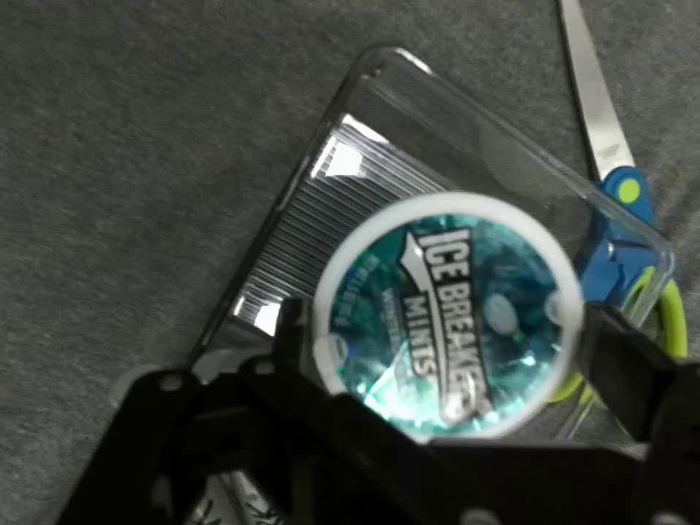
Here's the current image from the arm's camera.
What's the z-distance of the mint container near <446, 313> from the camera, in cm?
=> 15.6
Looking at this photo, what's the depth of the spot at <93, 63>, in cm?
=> 17.5
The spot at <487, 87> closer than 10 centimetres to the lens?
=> no
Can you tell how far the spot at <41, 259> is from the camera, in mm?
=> 183
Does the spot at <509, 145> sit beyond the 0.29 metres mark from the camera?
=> no
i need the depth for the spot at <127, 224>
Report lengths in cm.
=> 18.8
